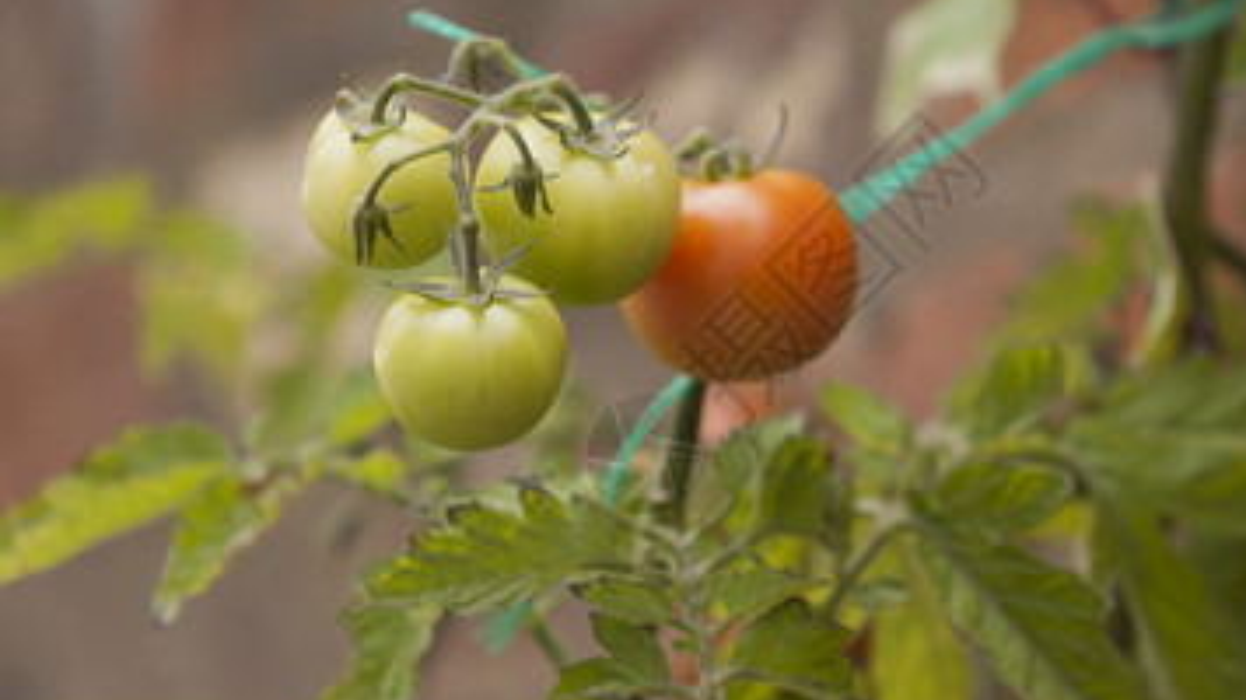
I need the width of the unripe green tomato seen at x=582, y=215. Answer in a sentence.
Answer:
The physical width of the unripe green tomato seen at x=582, y=215 comes out to 4.0cm.
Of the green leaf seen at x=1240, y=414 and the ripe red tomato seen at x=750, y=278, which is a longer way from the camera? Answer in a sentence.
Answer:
Of the green leaf seen at x=1240, y=414 and the ripe red tomato seen at x=750, y=278, the one farther from the camera is the green leaf.
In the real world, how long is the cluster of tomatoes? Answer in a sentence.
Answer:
The estimate for the length of the cluster of tomatoes is 10.8cm.
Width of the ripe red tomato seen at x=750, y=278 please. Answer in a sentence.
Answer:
The real width of the ripe red tomato seen at x=750, y=278 is roughly 5.0cm.
